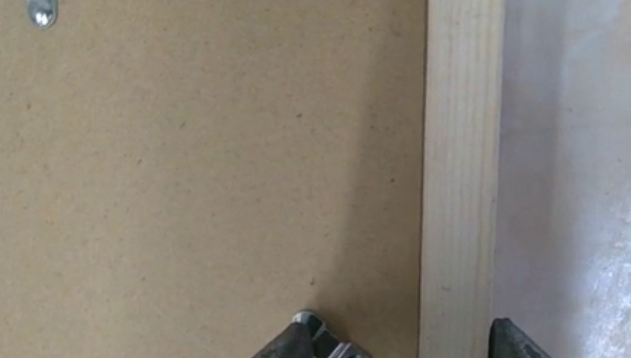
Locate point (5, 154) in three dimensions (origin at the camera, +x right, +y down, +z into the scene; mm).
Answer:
(-76, -5, 172)

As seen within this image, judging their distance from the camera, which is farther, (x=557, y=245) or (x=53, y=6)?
(x=53, y=6)

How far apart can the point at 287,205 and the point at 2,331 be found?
86 millimetres

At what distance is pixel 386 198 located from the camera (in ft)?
0.49

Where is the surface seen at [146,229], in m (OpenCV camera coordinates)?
(-0.041, 0.013, 0.164)

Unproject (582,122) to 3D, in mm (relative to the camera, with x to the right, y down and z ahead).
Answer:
(60, -13, 137)

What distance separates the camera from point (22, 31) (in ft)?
0.55

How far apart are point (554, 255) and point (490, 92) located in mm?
42

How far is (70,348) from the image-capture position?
17.3 centimetres

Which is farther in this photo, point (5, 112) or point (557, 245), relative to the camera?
point (5, 112)

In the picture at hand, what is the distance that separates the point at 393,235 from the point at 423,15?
5.1 cm

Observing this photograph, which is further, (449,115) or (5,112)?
(5,112)

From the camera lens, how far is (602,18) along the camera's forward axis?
5.26 inches

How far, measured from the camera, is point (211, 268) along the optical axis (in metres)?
0.16

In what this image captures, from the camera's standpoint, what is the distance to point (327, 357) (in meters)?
0.15

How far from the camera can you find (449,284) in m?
0.14

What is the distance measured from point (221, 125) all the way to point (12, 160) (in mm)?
55

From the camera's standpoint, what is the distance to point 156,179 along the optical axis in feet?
0.53

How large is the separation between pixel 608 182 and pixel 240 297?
0.309ft

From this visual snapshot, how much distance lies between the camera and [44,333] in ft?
0.57
